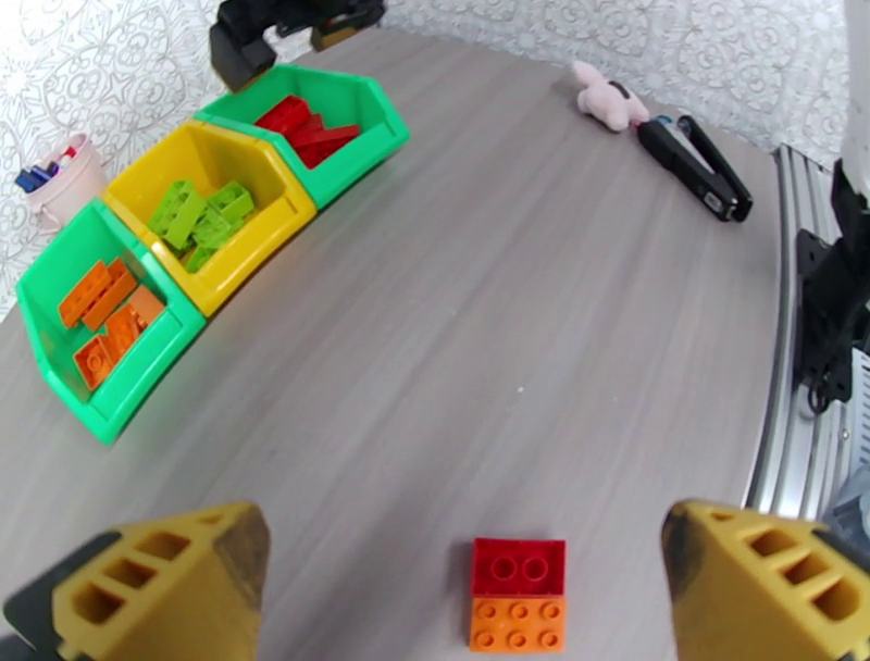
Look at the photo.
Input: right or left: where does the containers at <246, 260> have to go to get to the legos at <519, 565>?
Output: right
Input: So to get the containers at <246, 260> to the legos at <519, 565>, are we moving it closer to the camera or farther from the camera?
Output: closer
